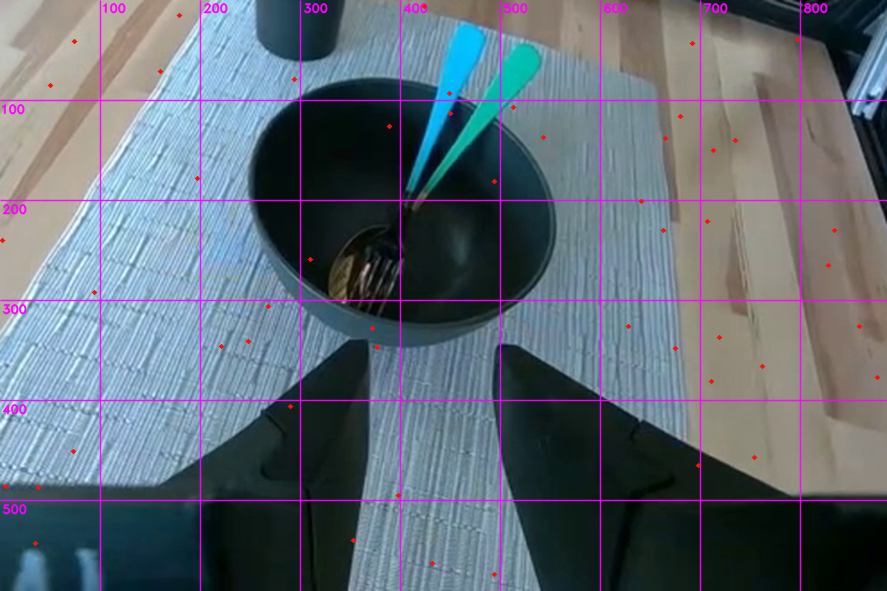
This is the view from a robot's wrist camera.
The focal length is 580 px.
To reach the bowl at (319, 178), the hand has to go left.
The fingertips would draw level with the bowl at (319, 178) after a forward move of 9.3 inches.
